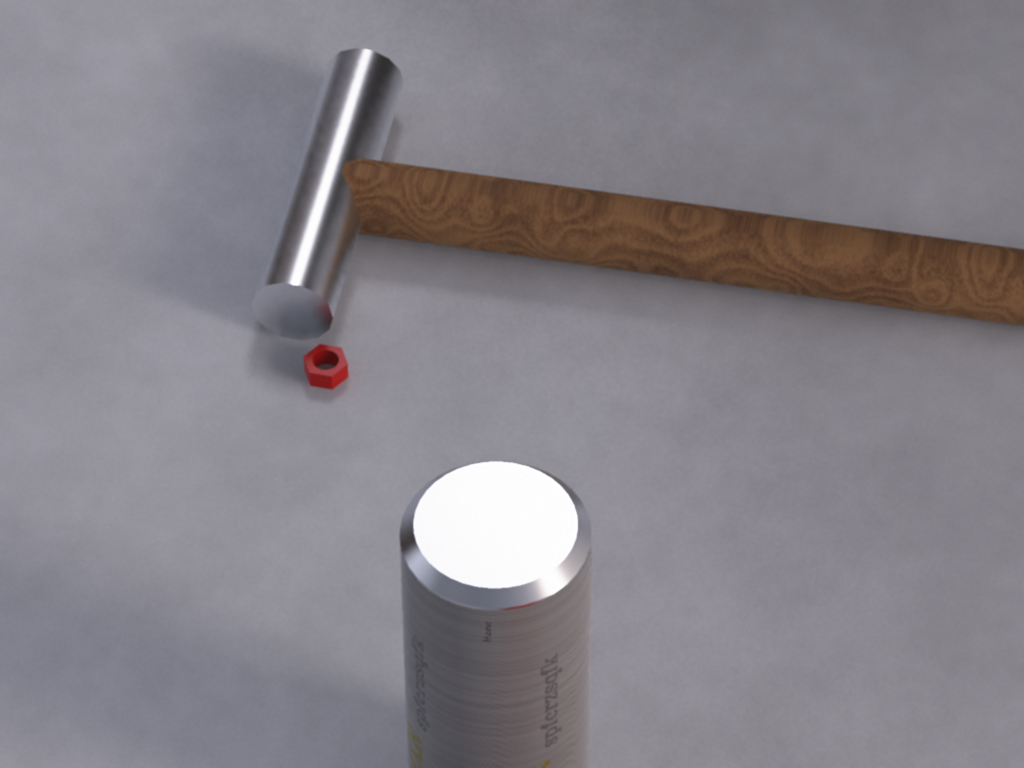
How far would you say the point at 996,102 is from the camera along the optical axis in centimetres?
154.8

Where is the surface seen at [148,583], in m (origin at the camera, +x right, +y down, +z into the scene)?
(-0.113, 0.062, 1.409)

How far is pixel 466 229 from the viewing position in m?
1.49

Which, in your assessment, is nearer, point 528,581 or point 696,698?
point 528,581

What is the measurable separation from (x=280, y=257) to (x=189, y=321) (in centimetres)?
4.0

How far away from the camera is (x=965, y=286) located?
146.3 cm

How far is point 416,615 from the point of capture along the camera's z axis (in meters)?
1.26

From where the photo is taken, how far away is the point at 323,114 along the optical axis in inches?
59.49

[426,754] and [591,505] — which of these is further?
[591,505]

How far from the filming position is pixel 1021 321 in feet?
4.81

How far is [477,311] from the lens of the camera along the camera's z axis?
148.5 centimetres

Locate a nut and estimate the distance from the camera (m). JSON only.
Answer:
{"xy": [322, 358], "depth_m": 1.467}

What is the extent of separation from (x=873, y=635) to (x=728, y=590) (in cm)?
4.7

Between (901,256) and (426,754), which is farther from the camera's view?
(901,256)

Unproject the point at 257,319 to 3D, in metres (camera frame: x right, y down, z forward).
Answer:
(-0.083, -0.021, 1.473)

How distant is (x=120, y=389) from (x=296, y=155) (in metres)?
0.12

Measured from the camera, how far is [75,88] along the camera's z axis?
1.55 m

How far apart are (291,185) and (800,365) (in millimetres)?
178
